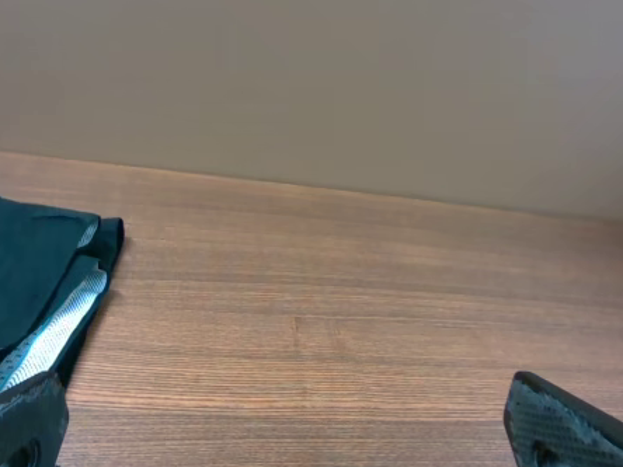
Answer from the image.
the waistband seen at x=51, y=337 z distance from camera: 290 millimetres
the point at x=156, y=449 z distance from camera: 260 millimetres
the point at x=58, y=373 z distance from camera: 281 millimetres
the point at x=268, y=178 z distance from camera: 624 millimetres
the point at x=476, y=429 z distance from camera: 323 millimetres
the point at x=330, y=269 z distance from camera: 462 millimetres
